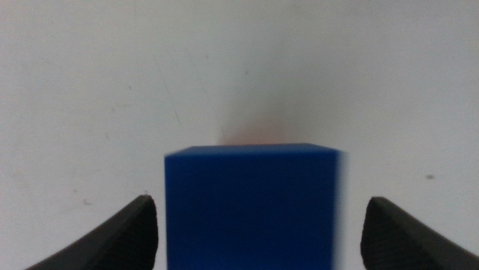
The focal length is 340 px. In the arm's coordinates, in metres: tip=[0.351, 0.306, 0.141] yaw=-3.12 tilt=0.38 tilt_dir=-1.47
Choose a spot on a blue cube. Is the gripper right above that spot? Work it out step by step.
Blue cube: at (253, 206)
Spot straight below the gripper: (257, 210)
Offset right in the picture ≈ -0.002 m
Offset up in the picture ≈ 0.002 m
Picture right, in the arm's axes = (cos(yaw), sin(yaw)) = (cos(-3.12), sin(-3.12)) = (-1.000, -0.022)
Picture up, in the arm's axes = (-sin(yaw), cos(yaw)) = (0.022, -1.000)
Move = offset right · picture right + offset up · picture up = -0.002 · (-1.000, -0.022) + 0.002 · (0.022, -1.000) = (0.002, -0.002) m
New position = tip + move = (0.351, 0.306) + (0.002, -0.002) = (0.353, 0.304) m
Length of the move = √(0.002² + (-0.002)²) = 0.003 m
Lined up (within 0.02 m)? 0.003 < 0.02, so yes
